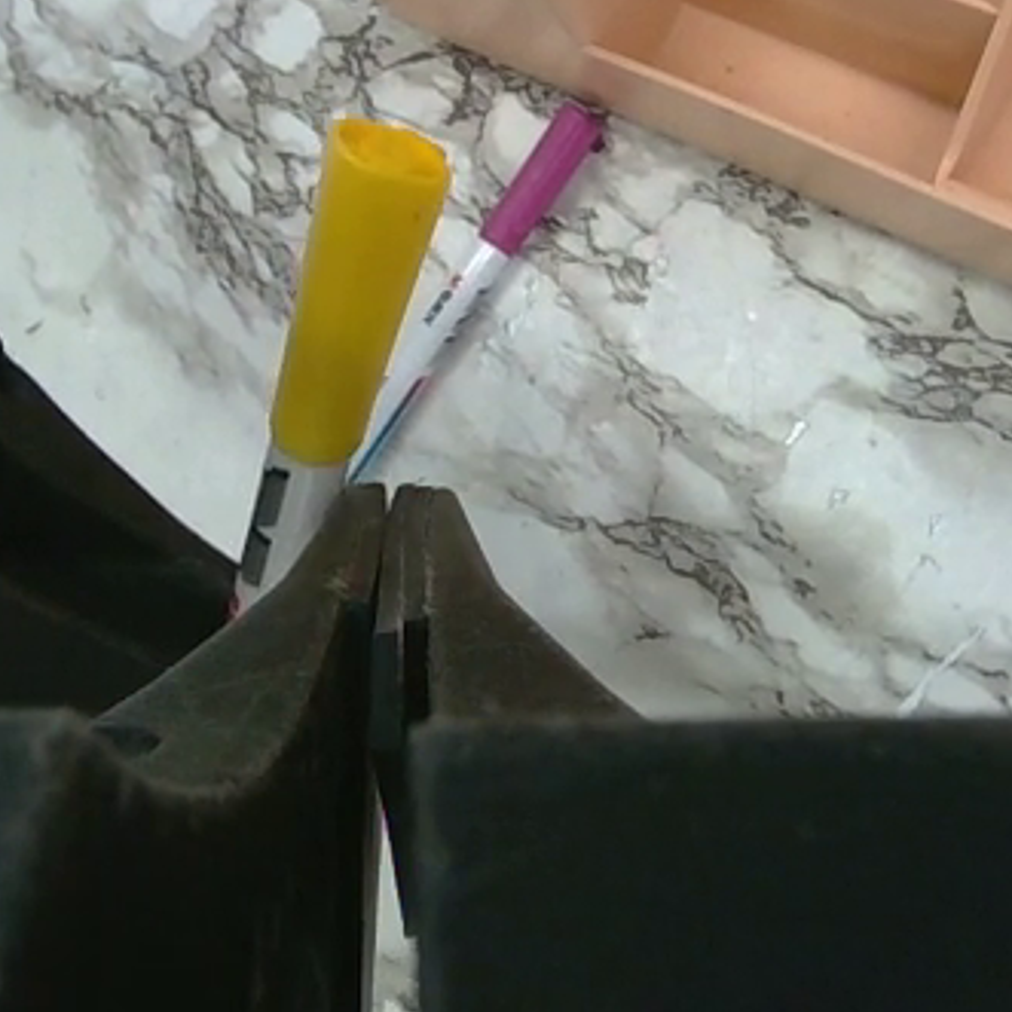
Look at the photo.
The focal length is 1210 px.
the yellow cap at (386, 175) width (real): 11 millimetres.
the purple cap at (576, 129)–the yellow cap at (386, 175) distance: 194 millimetres.
